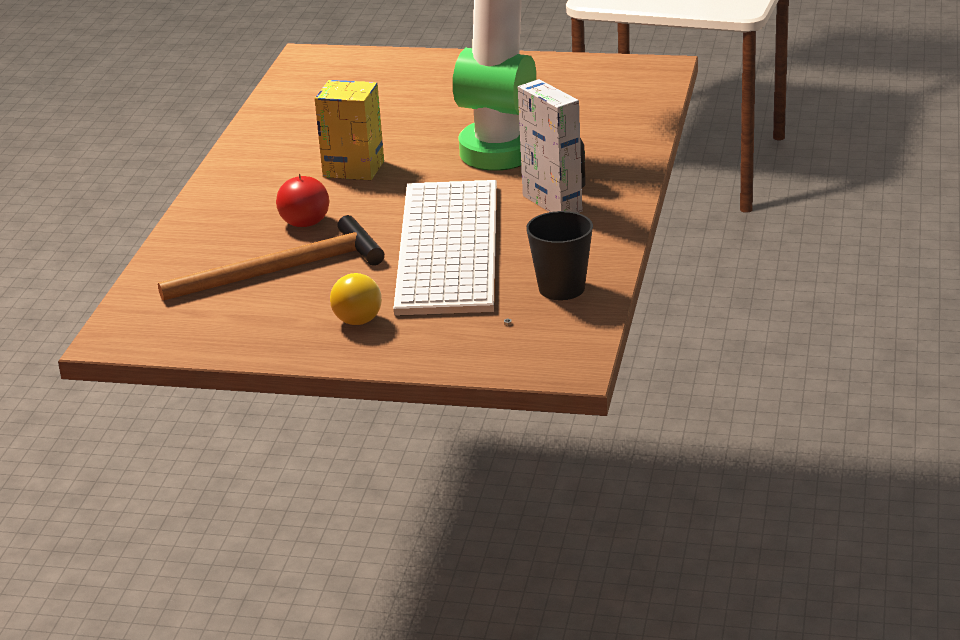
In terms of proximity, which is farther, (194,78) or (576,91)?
(194,78)

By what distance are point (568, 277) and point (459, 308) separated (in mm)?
147

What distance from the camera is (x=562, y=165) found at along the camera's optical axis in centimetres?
270.5

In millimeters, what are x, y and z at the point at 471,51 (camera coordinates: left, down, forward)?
(12, -394, 2864)

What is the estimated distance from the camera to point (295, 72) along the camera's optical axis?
3.243 m

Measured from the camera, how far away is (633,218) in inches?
107.74

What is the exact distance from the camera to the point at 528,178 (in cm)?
278.3

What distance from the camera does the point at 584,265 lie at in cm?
253.6

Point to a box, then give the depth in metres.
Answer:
[550,147], 2.706 metres

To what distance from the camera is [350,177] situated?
288.8cm

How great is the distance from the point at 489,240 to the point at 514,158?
0.246 m

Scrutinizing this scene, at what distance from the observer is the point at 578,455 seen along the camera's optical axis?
3.583m

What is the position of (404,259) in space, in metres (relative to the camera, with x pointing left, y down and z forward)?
(0.102, -0.082, 2.640)

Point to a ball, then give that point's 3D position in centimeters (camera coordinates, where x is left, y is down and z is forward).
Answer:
[355,299], at (15.8, -2.6, 248.2)

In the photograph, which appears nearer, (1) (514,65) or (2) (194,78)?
(1) (514,65)

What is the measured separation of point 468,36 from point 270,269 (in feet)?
9.129

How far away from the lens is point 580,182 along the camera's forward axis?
2737 millimetres

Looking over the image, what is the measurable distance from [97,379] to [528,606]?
3.289 feet

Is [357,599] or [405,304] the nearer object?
[405,304]
